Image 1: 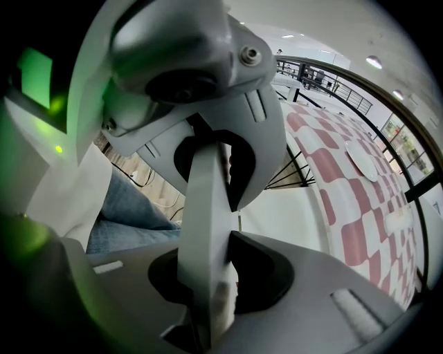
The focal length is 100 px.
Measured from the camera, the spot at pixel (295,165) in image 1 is 40 inches away.
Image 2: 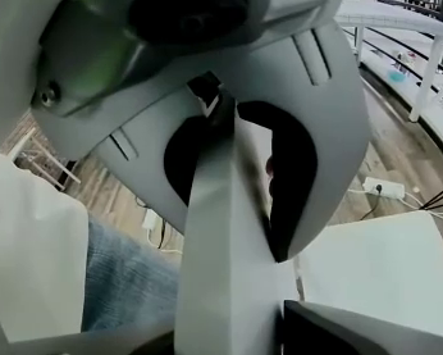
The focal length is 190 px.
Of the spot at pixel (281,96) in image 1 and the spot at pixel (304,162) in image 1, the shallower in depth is the spot at pixel (304,162) in image 1.
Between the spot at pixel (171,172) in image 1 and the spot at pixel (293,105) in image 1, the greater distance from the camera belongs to the spot at pixel (293,105) in image 1.
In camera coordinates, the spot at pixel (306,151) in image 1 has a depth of 9 inches.
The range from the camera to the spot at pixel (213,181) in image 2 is 3 inches.
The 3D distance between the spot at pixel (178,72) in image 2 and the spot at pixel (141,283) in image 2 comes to 9 inches.
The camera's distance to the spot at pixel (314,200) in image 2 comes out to 3 inches.
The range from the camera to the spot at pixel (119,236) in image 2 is 9 inches.
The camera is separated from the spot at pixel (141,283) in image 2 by 8 inches.
